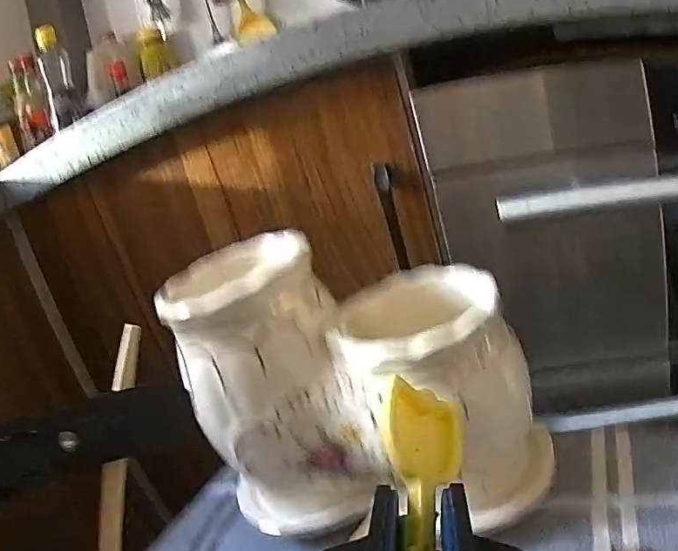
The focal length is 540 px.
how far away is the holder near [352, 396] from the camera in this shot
~230 mm
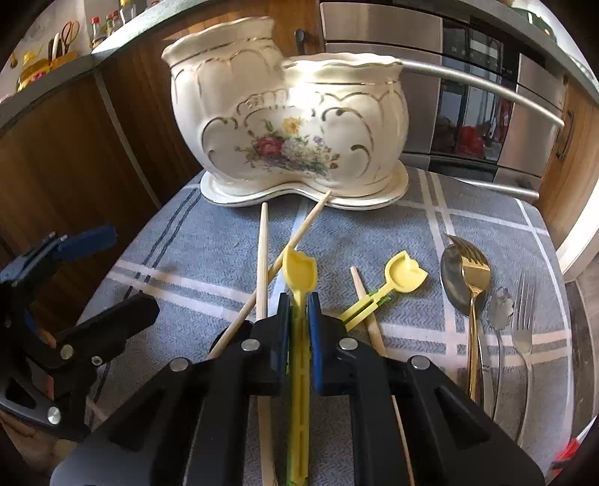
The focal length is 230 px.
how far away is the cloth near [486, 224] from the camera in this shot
~155 mm
